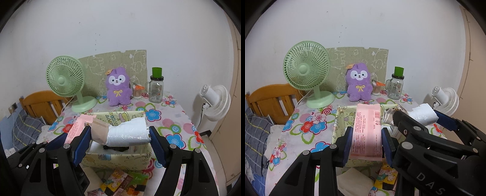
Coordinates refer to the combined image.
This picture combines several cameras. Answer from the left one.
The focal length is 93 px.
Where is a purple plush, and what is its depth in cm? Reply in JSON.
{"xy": [118, 87], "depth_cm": 48.0}
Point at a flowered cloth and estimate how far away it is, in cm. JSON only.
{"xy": [173, 126], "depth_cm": 32.0}
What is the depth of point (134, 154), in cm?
16.1
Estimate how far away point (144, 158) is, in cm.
15.7
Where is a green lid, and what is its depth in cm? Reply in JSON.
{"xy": [157, 72], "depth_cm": 40.9}
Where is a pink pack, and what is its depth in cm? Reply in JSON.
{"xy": [76, 128], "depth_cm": 14.6}
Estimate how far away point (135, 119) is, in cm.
11.9
